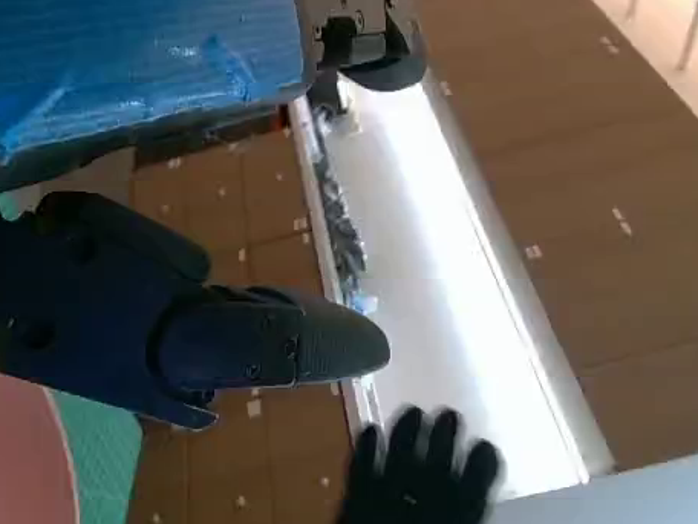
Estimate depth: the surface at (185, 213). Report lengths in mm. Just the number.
2578
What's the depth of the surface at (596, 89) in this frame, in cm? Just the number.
245.7
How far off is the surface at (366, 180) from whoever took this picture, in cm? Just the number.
297.2
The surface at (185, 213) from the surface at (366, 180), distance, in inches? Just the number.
35.8
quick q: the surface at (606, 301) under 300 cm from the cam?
yes
